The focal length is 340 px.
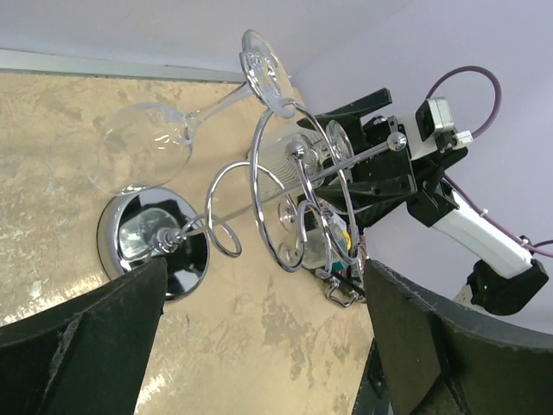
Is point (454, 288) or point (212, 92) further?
point (454, 288)

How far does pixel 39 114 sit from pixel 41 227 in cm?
12.3

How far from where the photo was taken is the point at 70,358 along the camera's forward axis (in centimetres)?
7.8

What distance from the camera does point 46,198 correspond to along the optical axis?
324 mm

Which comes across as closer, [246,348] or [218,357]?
[218,357]

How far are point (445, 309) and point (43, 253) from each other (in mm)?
343

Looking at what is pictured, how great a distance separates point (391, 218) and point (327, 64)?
0.50m

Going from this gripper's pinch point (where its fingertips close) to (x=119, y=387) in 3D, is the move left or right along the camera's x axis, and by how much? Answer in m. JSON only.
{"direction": "left", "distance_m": 0.041}

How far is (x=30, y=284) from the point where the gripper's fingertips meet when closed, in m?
0.26

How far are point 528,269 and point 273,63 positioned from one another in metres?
0.55

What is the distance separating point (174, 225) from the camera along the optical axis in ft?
1.37

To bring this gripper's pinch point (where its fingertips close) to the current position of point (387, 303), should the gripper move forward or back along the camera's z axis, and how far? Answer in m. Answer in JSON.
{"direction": "back", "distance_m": 0.034}

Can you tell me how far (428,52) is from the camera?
870mm

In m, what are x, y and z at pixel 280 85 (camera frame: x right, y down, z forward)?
(-0.001, -0.097, 0.261)

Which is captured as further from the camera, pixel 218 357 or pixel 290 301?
pixel 290 301

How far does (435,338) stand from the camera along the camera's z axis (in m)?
0.08

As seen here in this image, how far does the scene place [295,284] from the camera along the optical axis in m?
0.65

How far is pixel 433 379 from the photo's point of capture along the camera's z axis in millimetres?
81

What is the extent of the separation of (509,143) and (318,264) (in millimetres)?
620

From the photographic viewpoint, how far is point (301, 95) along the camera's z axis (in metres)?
1.04

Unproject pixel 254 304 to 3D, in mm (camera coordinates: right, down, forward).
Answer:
(-43, 149, 530)

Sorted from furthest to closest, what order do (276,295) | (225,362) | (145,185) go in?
(276,295) → (225,362) → (145,185)

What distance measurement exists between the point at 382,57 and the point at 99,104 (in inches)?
30.29

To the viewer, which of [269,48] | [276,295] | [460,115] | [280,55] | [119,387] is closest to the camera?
[119,387]

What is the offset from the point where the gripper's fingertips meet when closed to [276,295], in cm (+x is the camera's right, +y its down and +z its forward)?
(-0.1, 12.3, 43.9)

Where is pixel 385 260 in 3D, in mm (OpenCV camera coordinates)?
(334, 162, 1083)

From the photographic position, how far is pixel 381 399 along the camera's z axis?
2.517 ft
